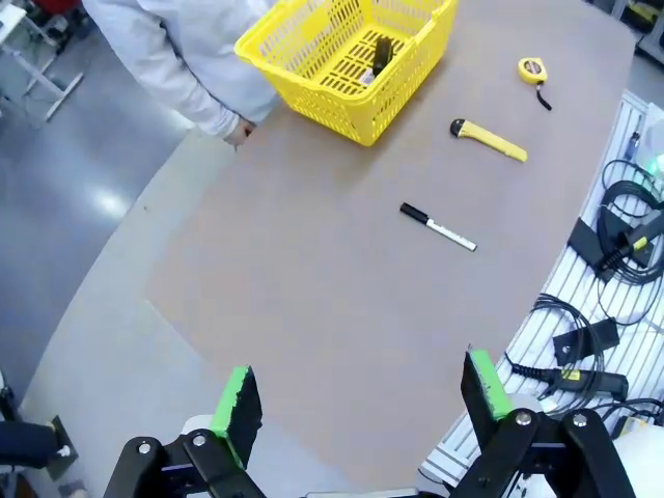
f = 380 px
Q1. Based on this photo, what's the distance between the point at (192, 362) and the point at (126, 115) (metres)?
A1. 1.67m

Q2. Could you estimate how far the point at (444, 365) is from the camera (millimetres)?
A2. 524mm

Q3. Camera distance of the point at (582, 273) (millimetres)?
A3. 639mm

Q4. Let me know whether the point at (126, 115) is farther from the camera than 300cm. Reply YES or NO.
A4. NO

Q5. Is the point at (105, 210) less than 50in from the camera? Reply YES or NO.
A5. NO

